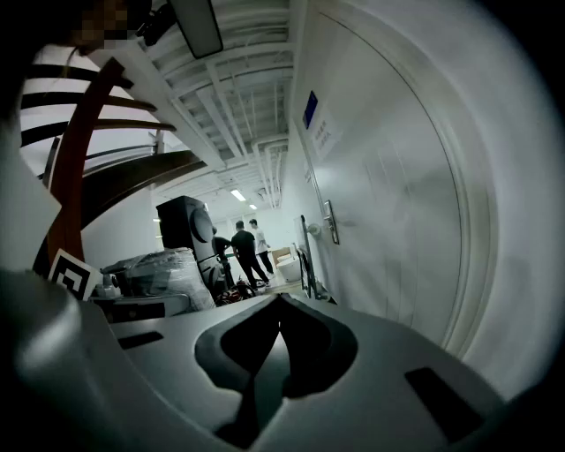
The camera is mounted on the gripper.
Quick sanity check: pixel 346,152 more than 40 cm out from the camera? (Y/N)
Y
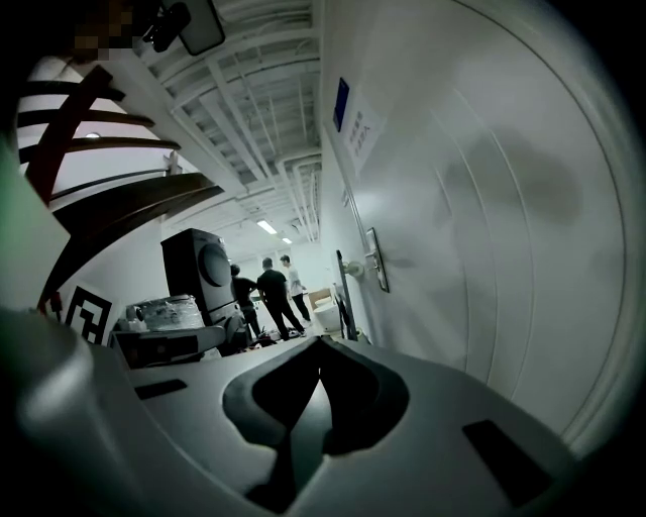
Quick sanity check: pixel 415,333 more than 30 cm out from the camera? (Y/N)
Y
